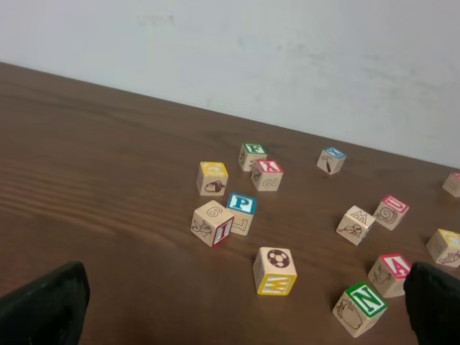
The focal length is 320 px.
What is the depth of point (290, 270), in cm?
28.2
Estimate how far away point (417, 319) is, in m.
0.087
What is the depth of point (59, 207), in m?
0.321
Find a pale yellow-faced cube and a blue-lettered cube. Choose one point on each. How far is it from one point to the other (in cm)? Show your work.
Pale yellow-faced cube: at (355, 225), depth ≈ 36.9 cm
Blue-lettered cube: at (243, 204), depth ≈ 34.4 cm
Offset across the image ≈ 13.1 cm
Depth offset = 36.9 - 34.4 = 2.5 cm
Straight-line distance = √(offset across the image² + depth offset²) = √(13.1² + 2.5²) = 13.3 cm
